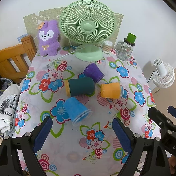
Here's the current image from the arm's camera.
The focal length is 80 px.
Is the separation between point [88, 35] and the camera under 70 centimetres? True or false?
true

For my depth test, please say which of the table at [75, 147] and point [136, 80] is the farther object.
Point [136, 80].

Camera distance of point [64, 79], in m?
The camera is 0.372 metres from point [64, 79].

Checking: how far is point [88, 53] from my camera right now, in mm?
I'd estimate 455 millimetres.

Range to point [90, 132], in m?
Its depth is about 0.269 metres.

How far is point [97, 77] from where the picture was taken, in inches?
I'd say 13.3 inches.

